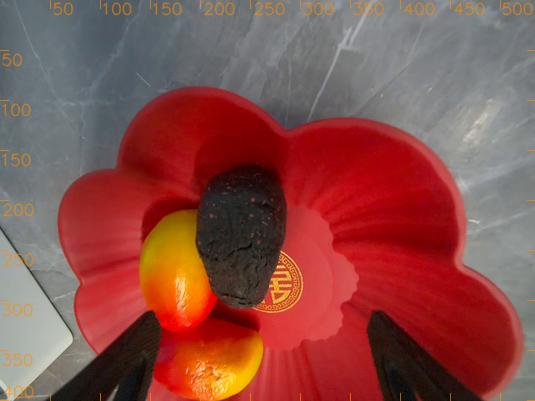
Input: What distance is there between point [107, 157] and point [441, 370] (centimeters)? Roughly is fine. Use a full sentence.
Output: distance from point [107, 157] to point [441, 370] is roughly 22 cm
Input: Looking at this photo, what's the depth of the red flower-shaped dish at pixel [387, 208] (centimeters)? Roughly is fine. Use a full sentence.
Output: The range from the camera to the red flower-shaped dish at pixel [387, 208] is 11 cm.
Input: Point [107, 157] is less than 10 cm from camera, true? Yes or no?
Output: No.
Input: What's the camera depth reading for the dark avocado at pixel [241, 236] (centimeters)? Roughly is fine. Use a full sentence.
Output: Looking through the camera, the dark avocado at pixel [241, 236] is about 11 cm away.
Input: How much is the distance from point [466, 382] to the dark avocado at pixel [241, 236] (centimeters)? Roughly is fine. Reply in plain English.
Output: Straight-line distance, point [466, 382] to the dark avocado at pixel [241, 236]: 13 cm.
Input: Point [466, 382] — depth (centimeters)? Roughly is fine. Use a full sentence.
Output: The camera sees point [466, 382] at a depth of 12 cm.
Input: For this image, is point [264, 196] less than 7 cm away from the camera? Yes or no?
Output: No.
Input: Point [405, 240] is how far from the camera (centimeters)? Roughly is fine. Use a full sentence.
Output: In this image, the depth of point [405, 240] is roughly 11 cm.
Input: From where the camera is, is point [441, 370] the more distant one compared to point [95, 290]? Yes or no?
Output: No.
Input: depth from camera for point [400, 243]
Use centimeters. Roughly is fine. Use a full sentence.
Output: The distance between the lens and point [400, 243] is 12 cm.
